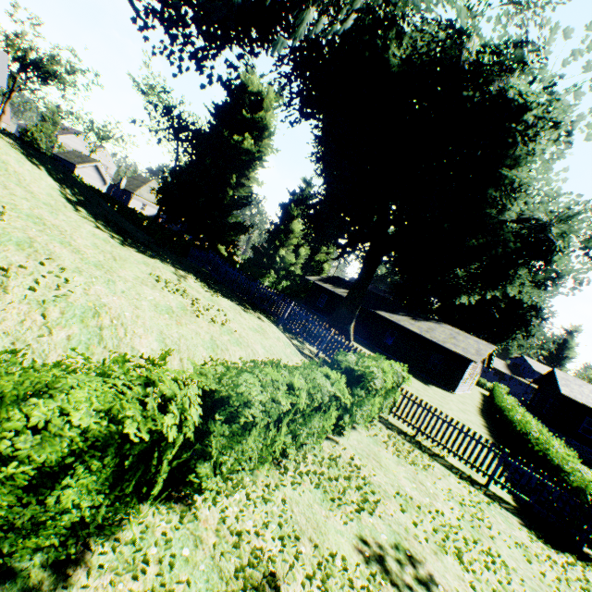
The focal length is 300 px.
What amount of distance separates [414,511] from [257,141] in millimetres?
40933

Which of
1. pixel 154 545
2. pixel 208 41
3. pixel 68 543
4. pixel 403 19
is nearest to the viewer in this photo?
pixel 68 543

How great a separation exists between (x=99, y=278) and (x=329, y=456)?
6574mm

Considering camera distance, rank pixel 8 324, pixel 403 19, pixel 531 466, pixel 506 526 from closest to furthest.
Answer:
pixel 8 324, pixel 506 526, pixel 531 466, pixel 403 19

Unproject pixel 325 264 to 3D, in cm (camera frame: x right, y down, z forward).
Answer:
(536, -587, 5447)

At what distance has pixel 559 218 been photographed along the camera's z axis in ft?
64.5

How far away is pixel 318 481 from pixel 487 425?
20.0 meters

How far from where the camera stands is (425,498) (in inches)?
288

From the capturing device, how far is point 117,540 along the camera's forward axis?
3309mm

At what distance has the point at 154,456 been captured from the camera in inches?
128

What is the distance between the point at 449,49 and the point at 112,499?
86.7 feet

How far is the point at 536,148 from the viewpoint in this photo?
608 inches

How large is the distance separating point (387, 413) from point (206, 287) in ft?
27.9

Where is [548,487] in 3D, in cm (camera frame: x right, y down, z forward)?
(789, 601, 927)

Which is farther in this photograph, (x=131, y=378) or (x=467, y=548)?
(x=467, y=548)

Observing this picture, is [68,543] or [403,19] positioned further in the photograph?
[403,19]

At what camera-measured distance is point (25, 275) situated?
5250 mm

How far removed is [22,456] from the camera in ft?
7.01

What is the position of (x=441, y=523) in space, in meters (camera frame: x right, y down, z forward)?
(3.25, 5.06, 6.60)

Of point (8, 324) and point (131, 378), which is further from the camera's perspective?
point (8, 324)

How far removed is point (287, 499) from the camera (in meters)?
5.11

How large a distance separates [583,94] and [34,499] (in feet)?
98.2

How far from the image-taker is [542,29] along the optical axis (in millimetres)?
18156
